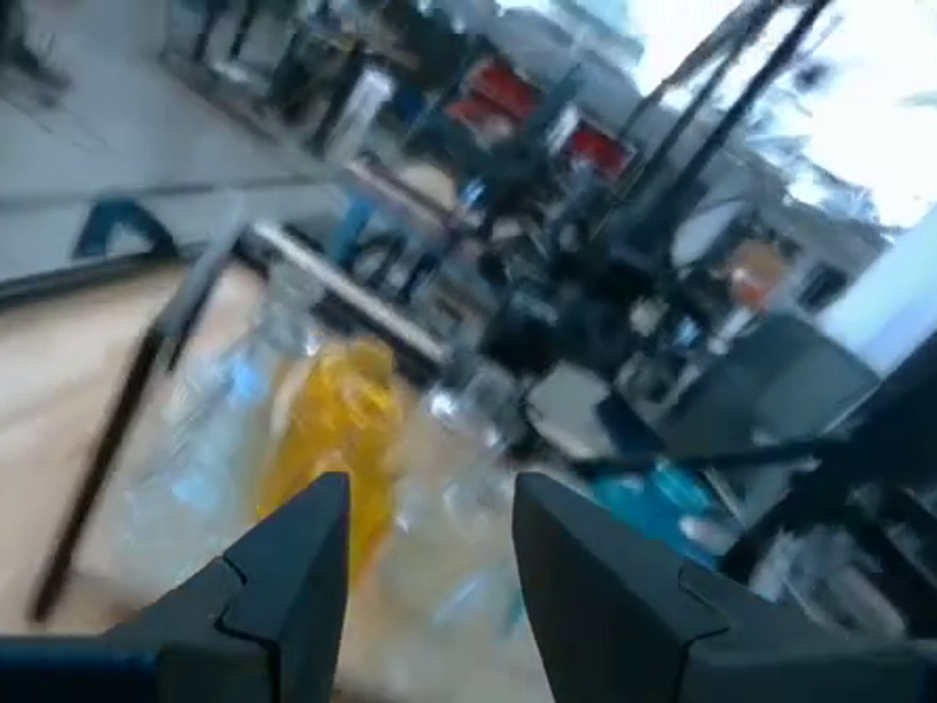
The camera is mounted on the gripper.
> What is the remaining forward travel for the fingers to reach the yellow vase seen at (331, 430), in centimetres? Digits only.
25.6
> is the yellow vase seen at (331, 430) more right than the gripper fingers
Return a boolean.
False
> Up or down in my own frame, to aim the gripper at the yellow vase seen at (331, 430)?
down
